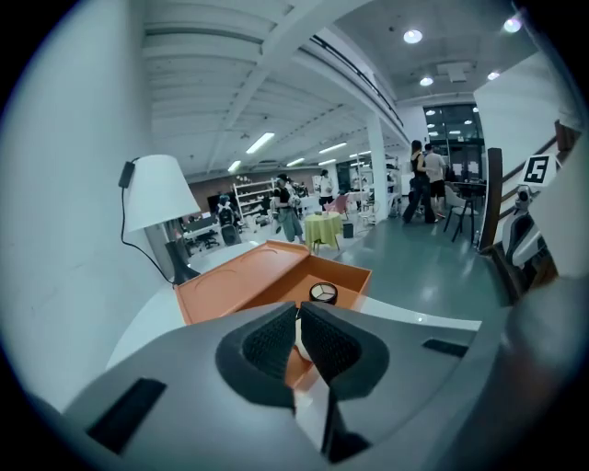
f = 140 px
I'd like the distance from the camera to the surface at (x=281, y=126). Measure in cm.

approximately 286.0 cm

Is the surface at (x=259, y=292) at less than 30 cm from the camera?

yes

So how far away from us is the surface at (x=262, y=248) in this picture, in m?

approximately 0.339 m

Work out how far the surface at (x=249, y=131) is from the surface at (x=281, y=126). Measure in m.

approximately 0.756 m

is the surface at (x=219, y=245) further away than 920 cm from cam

no

